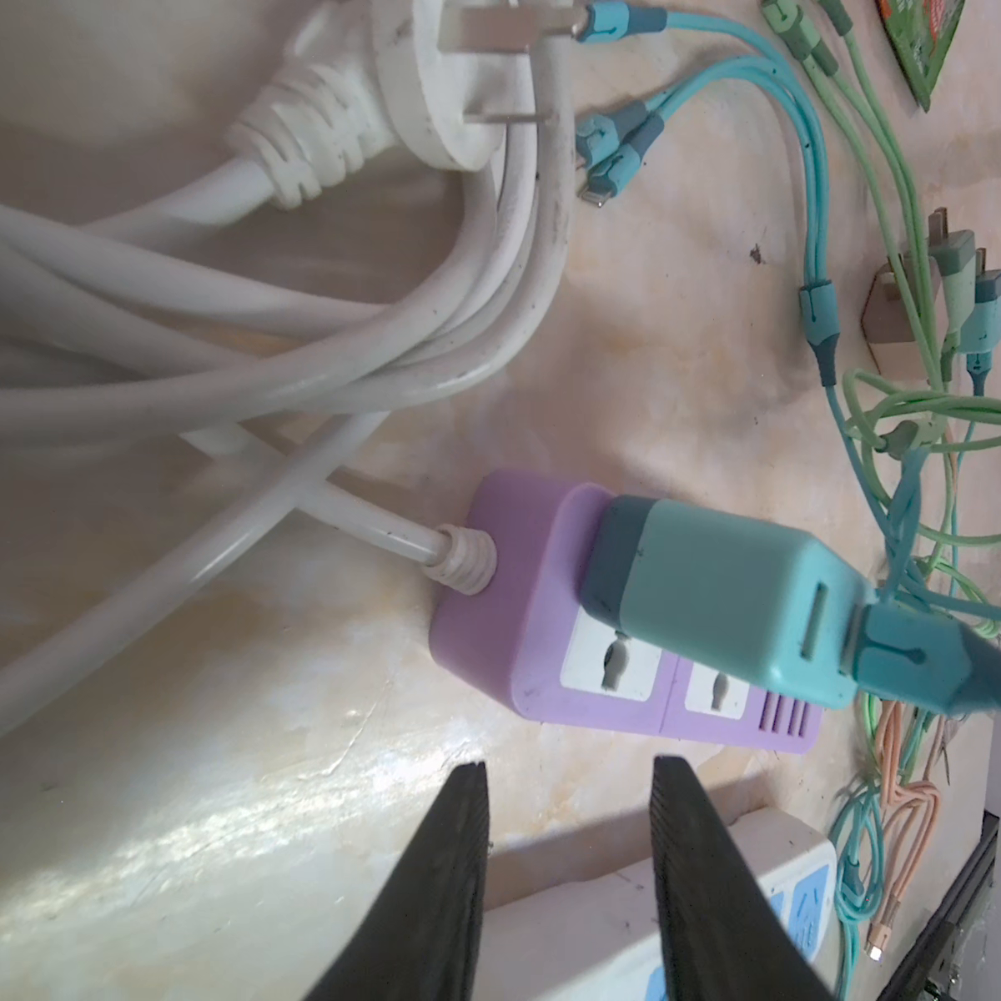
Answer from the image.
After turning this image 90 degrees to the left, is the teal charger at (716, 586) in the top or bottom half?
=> Top
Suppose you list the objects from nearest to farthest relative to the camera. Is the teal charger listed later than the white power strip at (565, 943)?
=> No
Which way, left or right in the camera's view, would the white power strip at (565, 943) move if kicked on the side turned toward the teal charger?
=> Left
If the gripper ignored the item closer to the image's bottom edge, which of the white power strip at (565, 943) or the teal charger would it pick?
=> The teal charger
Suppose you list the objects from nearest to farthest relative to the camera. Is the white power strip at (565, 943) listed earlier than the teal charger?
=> No
